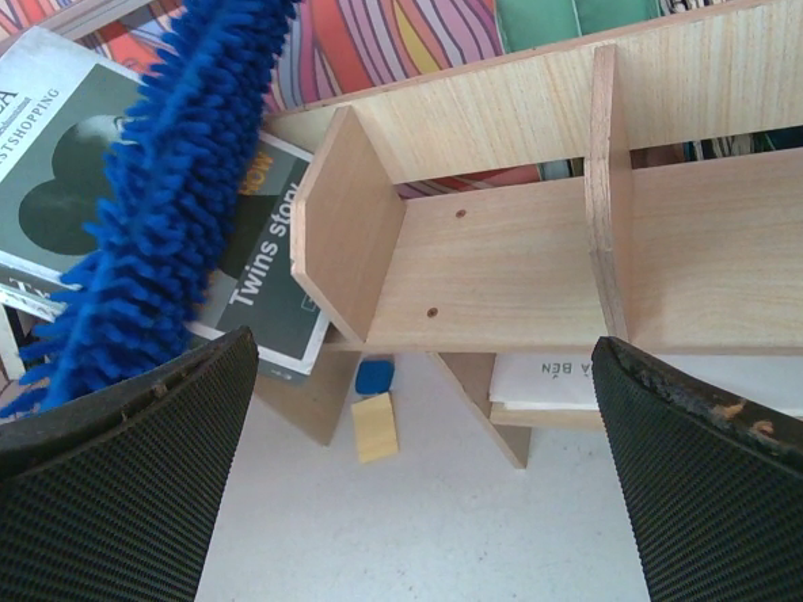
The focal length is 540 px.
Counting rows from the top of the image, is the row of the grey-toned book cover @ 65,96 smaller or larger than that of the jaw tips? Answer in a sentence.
The row number is smaller for the grey-toned book cover @ 65,96.

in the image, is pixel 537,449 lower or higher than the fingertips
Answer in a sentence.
Pixel 537,449 is lower in the image.

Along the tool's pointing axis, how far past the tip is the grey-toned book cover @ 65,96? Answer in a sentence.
The remaining forward travel before the fingers are even with the grey-toned book cover @ 65,96 is 250 mm.

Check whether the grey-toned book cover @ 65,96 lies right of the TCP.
No.

